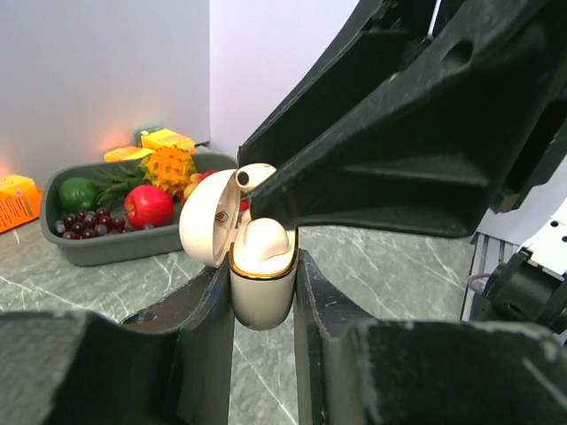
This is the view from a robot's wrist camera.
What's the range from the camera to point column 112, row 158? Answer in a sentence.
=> Along the camera's viewing axis, point column 112, row 158 is 751mm out.
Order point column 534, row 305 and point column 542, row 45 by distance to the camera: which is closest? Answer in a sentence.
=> Of point column 542, row 45 and point column 534, row 305, the one nearer the lens is point column 542, row 45.
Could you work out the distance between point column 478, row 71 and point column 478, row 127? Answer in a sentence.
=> The vector from point column 478, row 71 to point column 478, row 127 has a length of 20mm.
